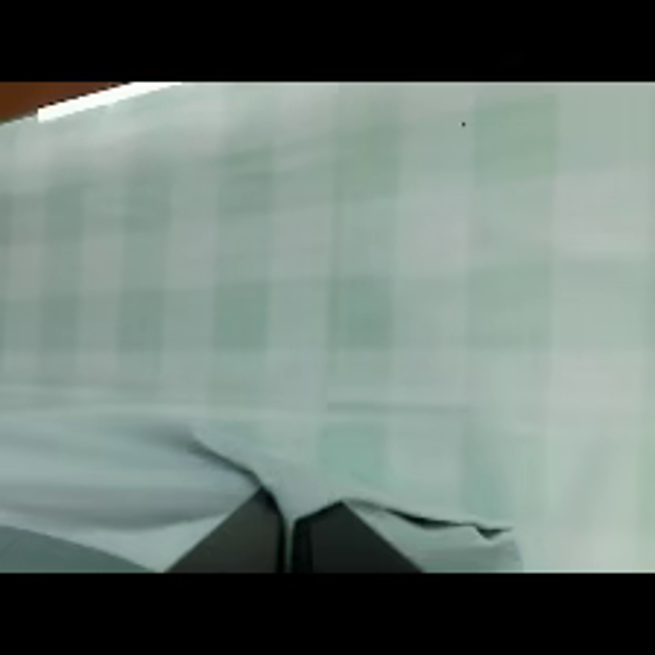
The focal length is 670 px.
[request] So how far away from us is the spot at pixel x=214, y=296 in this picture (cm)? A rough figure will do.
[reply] 43 cm or so.
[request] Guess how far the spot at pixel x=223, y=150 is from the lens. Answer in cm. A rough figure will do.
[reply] Estimated at 44 cm.
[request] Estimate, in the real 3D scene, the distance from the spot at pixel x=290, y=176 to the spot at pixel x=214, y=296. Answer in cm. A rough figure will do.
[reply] Just about 9 cm.
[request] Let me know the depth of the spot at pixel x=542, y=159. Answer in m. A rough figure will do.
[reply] It's 0.33 m away.
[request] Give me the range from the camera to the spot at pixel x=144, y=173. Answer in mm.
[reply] It's 469 mm away.
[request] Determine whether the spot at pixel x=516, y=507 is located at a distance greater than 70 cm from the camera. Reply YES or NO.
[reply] NO
